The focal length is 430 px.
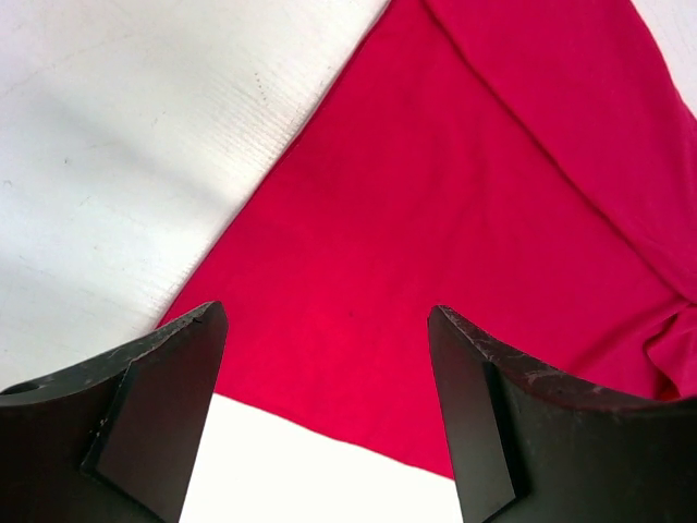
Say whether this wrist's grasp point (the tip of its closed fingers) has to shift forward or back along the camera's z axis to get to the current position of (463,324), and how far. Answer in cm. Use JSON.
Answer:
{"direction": "back", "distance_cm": 2.8}

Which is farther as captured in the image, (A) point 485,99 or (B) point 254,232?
(A) point 485,99

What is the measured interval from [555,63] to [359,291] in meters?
0.19

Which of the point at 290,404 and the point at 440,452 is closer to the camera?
the point at 290,404

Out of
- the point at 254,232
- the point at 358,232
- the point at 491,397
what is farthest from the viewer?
the point at 358,232

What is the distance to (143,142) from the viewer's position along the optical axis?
202 millimetres

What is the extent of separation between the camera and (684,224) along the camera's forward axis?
1.151 ft

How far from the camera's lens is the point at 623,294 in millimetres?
353

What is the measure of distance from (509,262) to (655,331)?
7.52 inches

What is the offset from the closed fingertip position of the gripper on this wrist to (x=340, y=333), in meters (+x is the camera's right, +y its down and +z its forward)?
(0.005, 0.027, 0.122)

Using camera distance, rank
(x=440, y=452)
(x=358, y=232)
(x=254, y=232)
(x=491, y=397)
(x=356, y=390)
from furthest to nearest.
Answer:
(x=440, y=452)
(x=356, y=390)
(x=358, y=232)
(x=254, y=232)
(x=491, y=397)

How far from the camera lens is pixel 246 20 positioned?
0.662 ft

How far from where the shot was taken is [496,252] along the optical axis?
0.30 m

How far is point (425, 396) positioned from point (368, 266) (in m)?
0.12

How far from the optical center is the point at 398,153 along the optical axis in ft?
0.82

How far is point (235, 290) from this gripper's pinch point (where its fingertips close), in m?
0.10

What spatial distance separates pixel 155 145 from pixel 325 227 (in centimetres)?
9.8

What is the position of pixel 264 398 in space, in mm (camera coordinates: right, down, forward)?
(-47, 83, 266)

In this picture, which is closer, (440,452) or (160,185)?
(160,185)

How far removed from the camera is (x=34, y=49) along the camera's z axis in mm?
178

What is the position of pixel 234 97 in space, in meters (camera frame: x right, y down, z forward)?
(-0.052, -0.083, 0.210)

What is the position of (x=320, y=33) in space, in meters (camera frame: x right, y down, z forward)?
(-0.010, -0.118, 0.215)

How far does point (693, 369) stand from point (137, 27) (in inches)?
20.28

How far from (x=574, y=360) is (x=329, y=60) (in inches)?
12.04

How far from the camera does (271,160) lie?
0.23 metres

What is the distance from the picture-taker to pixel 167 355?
103 mm

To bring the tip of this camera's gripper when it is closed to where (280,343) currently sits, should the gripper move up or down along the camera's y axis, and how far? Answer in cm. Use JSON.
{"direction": "down", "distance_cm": 3.0}
